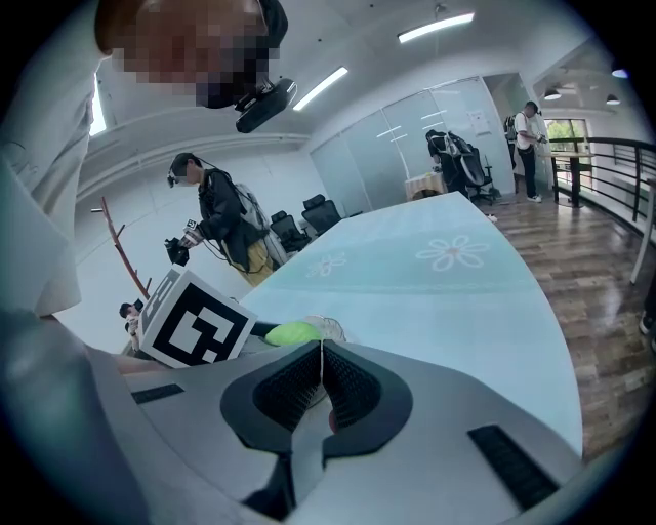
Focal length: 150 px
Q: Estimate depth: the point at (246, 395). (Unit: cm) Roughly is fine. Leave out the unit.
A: 5
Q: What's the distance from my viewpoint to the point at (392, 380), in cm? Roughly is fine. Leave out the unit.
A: 6
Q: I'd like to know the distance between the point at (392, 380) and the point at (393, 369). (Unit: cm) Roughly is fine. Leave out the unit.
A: 1
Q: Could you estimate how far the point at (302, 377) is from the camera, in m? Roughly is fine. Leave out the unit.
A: 0.08
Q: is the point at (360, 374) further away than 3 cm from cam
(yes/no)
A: Yes
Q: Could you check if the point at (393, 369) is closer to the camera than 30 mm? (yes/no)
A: No
